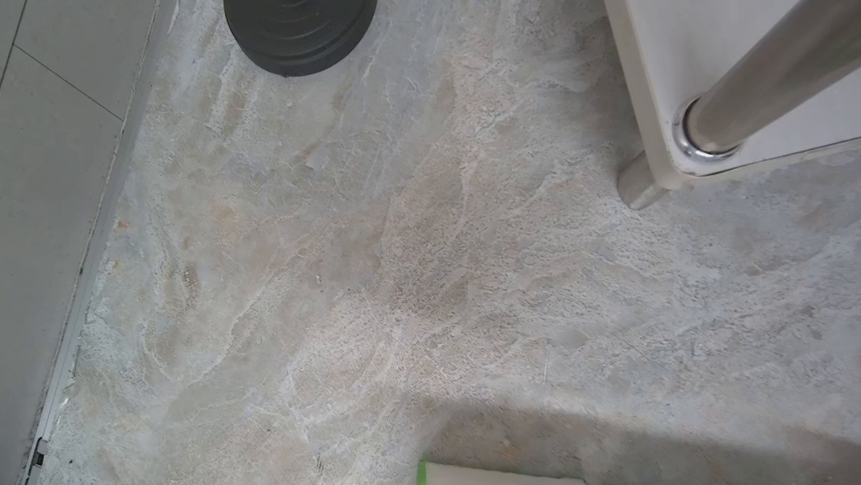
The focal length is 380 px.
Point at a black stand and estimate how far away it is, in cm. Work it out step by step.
Location: (299, 0)
Edge pixels: (225, 12), (373, 12)
Span in the image = 373 − 225 = 148 px
Real span ≈ 10.6 cm
Depth = focal length × real span ÷ span in the image = 380 × 10.6 ÷ 148 = 27.2 cm
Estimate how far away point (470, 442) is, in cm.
23.3
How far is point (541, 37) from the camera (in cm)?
24.9
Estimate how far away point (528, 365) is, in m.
0.232
